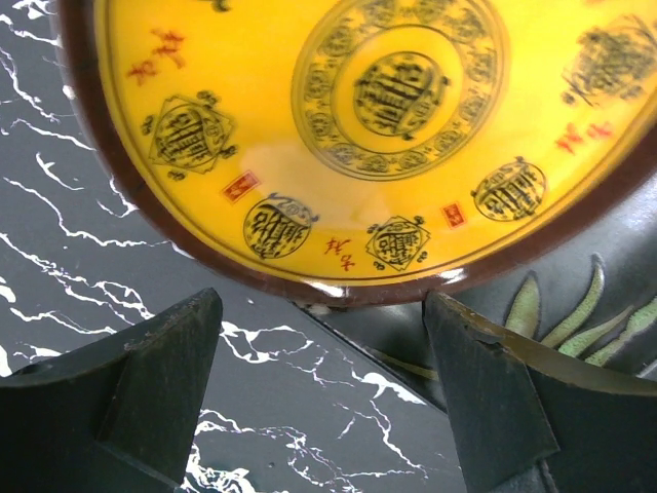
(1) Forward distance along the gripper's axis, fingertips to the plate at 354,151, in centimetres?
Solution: Looks like 3.7 centimetres.
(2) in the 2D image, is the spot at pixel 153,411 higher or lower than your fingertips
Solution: The spot at pixel 153,411 is lower in the 2D image.
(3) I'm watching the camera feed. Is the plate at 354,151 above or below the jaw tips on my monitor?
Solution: In the 2D image, the plate at 354,151 is above the jaw tips.
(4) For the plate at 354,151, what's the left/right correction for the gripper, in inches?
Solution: 0.4 inches right, roughly.
